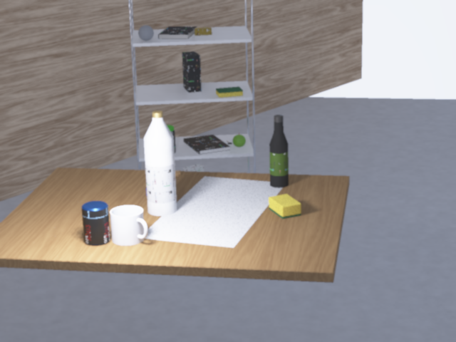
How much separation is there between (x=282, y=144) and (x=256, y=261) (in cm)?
61.6

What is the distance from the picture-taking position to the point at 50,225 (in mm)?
2994

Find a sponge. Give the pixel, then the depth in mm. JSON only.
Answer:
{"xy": [284, 206], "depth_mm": 2986}

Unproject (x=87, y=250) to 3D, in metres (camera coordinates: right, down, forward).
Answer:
(-0.388, 0.220, 2.806)

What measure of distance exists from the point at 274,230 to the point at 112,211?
18.30 inches

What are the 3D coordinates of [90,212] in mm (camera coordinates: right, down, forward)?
(-379, 115, 2801)

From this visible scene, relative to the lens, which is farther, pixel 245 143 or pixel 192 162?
pixel 192 162

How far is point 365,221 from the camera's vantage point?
515.5 cm

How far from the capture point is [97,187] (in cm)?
331.2

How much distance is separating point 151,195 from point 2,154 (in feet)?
8.871

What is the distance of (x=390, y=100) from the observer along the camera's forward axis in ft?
24.469

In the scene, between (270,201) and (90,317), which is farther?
(90,317)

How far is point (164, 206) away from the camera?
3.035 metres

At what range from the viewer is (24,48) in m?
5.517

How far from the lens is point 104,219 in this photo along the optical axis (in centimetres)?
282.0

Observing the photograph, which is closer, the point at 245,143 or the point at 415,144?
the point at 245,143

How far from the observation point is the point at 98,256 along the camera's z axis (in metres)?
2.766

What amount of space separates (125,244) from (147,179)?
0.892 ft
